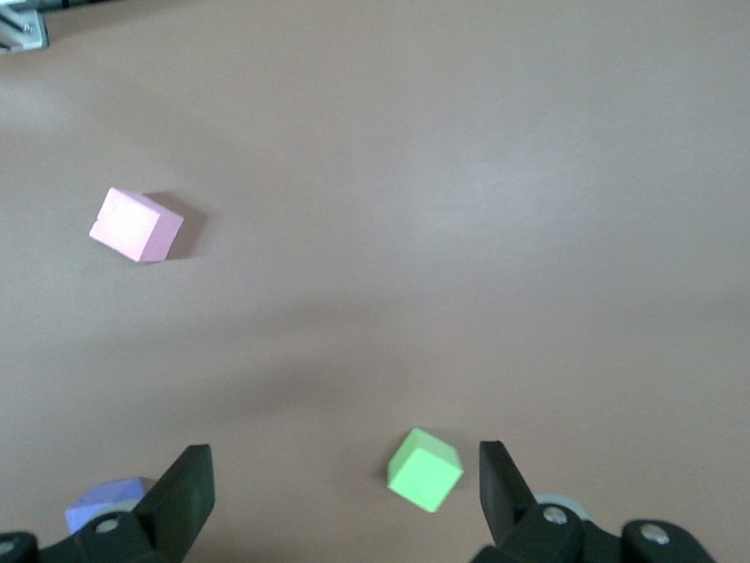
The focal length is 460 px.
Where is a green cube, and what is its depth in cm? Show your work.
Position in the image: (424, 470)
Opposite edges: (405, 497), (443, 441)
Apparent size = sqrt((443 - 405)^2 + (497 - 441)^2) = 68 px
True size ≈ 8.0 cm
Depth = focal length * true size / apparent size = 460 * 8.0 / 68 = 54.1 cm
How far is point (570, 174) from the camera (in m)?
0.536
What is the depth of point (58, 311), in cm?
57.0
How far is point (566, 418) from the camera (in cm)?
55.9
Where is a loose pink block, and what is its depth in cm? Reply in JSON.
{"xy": [138, 224], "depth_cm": 49.3}
